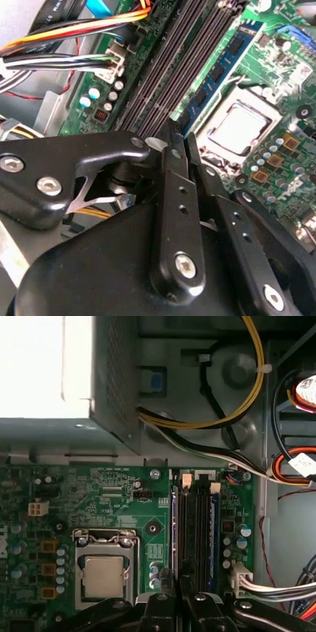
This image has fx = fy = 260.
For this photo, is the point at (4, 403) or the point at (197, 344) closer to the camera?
the point at (4, 403)
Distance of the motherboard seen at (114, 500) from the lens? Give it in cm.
roughly 20.8 centimetres
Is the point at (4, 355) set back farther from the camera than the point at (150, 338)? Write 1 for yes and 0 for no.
0
